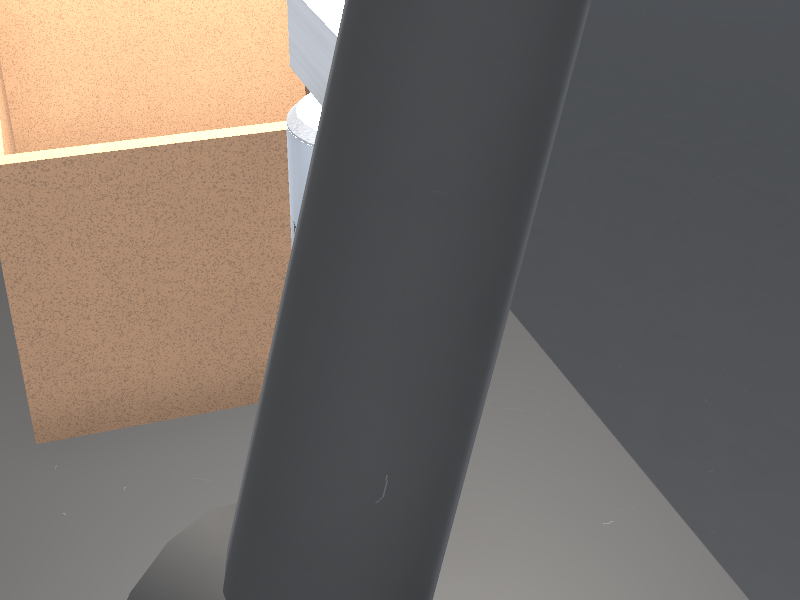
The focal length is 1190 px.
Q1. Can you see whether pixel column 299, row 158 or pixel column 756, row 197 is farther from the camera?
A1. pixel column 756, row 197

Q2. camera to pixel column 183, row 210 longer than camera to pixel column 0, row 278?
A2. No.

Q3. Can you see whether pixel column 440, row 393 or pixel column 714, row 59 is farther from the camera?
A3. pixel column 714, row 59

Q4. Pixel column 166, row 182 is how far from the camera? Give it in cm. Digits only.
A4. 60.6

